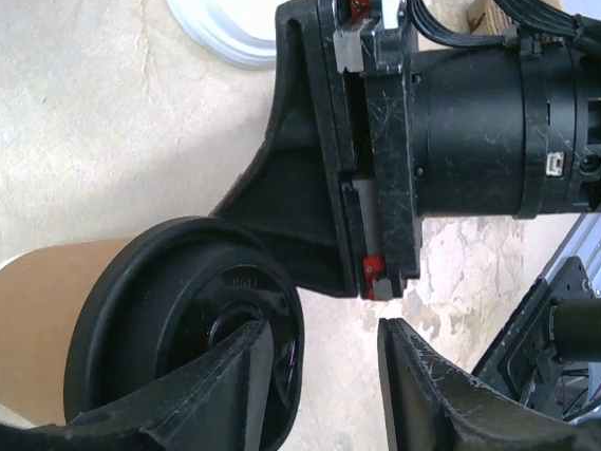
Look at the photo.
(1) From the camera's view, is it untrue that the brown paper coffee cup is not to the left of the black lid? Return JSON.
Solution: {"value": "yes"}
(2) In the camera's view, should the gripper head left or right to get from the black lid to the brown paper coffee cup? Return JSON.
Solution: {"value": "left"}
